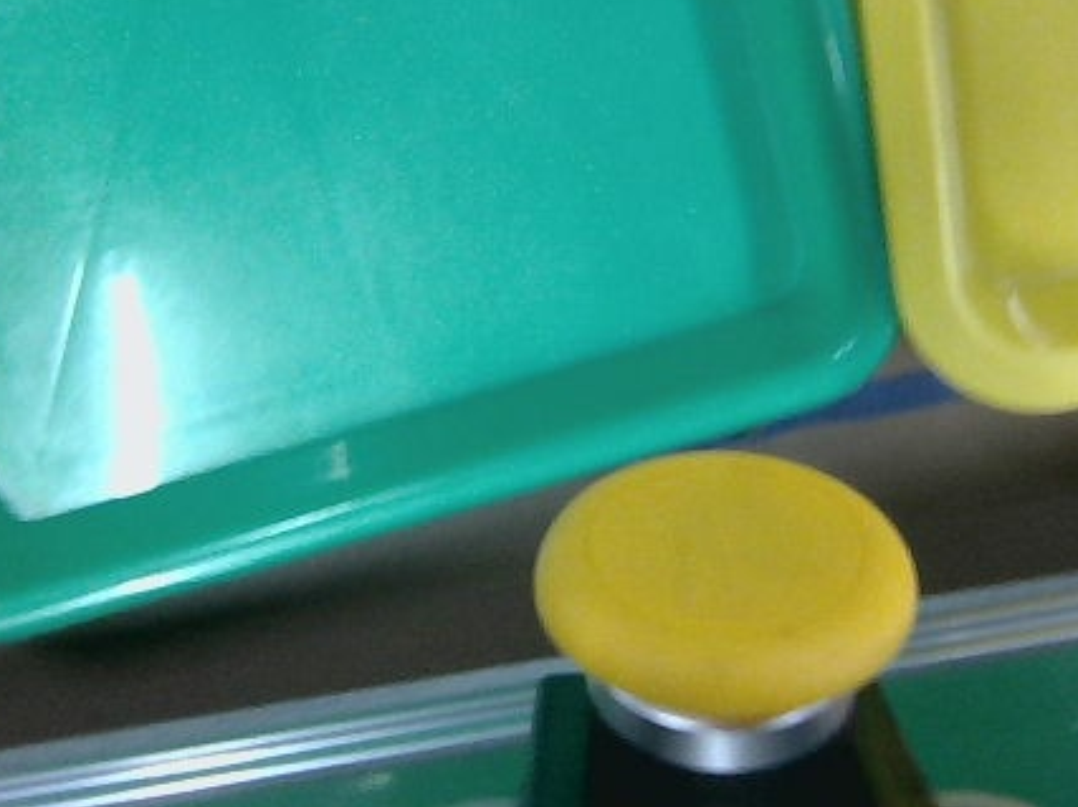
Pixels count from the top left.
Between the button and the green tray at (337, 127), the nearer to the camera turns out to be the button.
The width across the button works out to 0.042 metres.
